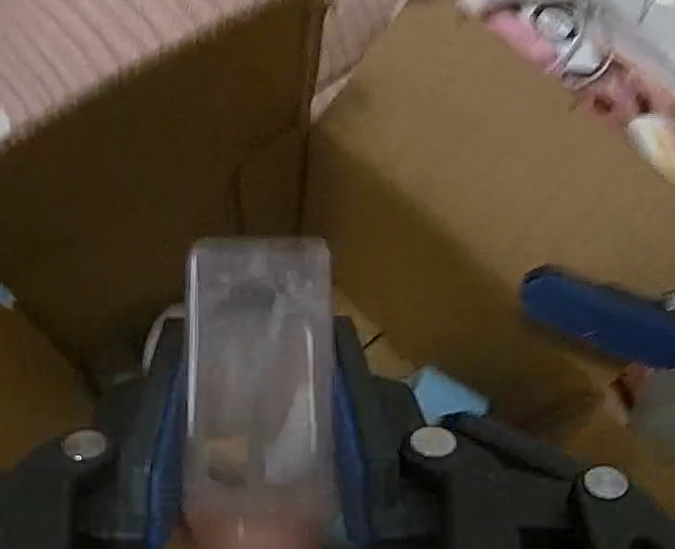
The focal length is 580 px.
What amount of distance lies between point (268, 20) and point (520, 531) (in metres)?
0.15

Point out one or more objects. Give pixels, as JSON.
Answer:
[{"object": "clear bottle", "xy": [258, 358]}]

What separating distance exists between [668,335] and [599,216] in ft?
0.16

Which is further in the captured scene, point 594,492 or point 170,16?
point 170,16

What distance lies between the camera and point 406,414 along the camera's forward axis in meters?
0.09

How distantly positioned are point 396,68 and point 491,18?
0.823 feet

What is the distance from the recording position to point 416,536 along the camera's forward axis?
7.1cm

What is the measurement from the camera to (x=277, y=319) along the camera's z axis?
10.1 centimetres

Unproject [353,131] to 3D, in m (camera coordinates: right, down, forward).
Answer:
(0.006, -0.053, 0.212)

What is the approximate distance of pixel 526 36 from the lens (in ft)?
1.30

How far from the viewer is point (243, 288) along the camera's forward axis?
10.2 cm

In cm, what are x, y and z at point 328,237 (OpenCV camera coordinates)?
(-0.4, -1.7, 27.6)

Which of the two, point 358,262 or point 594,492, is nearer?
point 594,492

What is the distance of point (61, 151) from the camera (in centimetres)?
13.8

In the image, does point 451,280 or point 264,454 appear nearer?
point 264,454

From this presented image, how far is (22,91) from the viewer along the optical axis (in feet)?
1.00

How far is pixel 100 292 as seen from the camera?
206 mm

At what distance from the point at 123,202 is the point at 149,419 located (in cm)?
10.6
